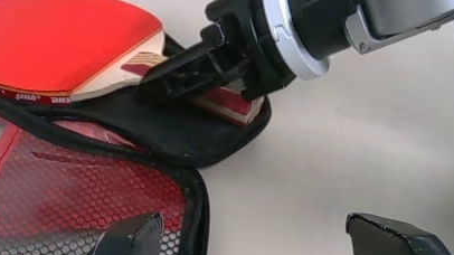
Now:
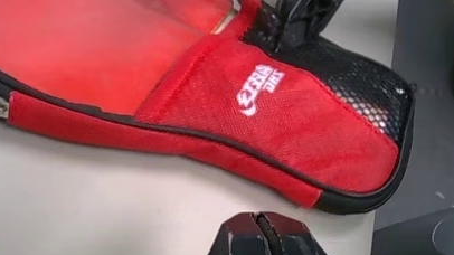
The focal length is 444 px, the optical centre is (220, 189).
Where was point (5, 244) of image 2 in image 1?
out of view
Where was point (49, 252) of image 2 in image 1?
out of view
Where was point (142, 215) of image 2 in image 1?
out of view
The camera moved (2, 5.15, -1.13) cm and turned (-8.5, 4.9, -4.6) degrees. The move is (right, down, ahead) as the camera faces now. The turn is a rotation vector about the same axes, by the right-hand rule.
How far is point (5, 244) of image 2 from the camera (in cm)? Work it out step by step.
Same point in image 1: out of view, so can't triangulate
Estimated depth ≈ 17.0 cm
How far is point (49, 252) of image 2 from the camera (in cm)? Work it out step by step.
Same point in image 1: out of view, so can't triangulate
Estimated depth ≈ 17.1 cm
